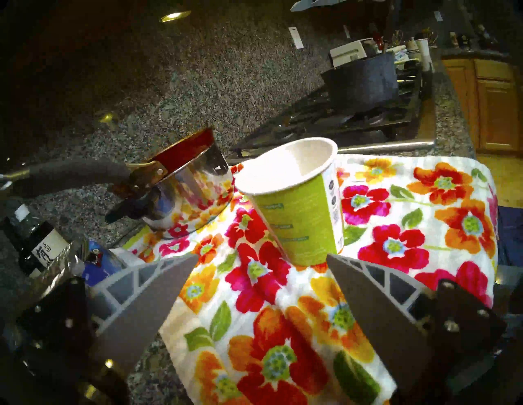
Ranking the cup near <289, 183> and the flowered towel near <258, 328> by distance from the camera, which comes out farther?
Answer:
flowered towel
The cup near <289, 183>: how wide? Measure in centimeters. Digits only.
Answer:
6.6
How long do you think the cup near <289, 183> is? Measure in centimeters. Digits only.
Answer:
11.6
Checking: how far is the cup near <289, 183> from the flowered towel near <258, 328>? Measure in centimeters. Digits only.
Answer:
11.7
